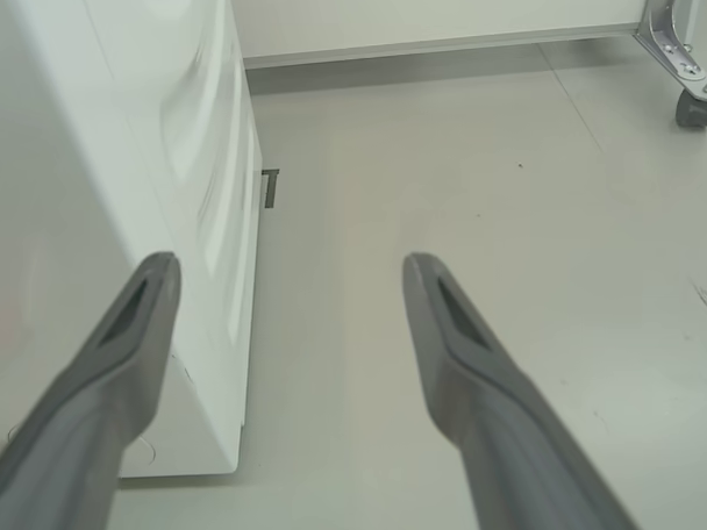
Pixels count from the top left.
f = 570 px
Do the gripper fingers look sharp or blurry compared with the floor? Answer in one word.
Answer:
Blurry
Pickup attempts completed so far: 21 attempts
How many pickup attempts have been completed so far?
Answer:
21 pickup attempts have been completed so far.
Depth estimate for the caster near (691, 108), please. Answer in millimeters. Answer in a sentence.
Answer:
The distance from the camera to the caster near (691, 108) comes out to 816 millimeters.
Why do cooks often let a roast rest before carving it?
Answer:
Resting helps the meat hold on to more of its juices when it is cut.
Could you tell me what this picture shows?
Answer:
Two grey gripper fingers point out over a pale, mostly bare floor, with a large white molded object on the left and a metal leg with a dark caster at the upper right.
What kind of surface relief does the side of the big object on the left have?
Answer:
Smooth, curved molded ridges
